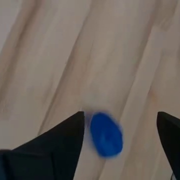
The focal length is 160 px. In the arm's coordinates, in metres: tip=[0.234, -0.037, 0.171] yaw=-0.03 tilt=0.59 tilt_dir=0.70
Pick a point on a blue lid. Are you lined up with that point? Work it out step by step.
Blue lid: at (106, 134)
Going straight down, the gripper lands at: (65, 105)
Gap right in the image ≈ 0.034 m
Gap up in the image ≈ -0.034 m
Image right, in the arm's axes = (cos(yaw), sin(yaw)) = (cos(-0.03), sin(-0.03)) = (1.000, -0.030)
Image up, in the arm's axes = (-sin(yaw), cos(yaw)) = (0.030, 1.000)
Move = gap right × image right + gap up × image up = 0.034 × (1.000, -0.030) + (-0.034) × (0.030, 1.000) = (0.033, -0.035) m
Goal = tip + move = (0.234, -0.037) + (0.033, -0.035) = (0.267, -0.072) m
Length of the move = √(0.033² + (-0.035)²) = 0.048 m
Lined up (within 0.02 m)? 0.048 ≥ 0.02, so no
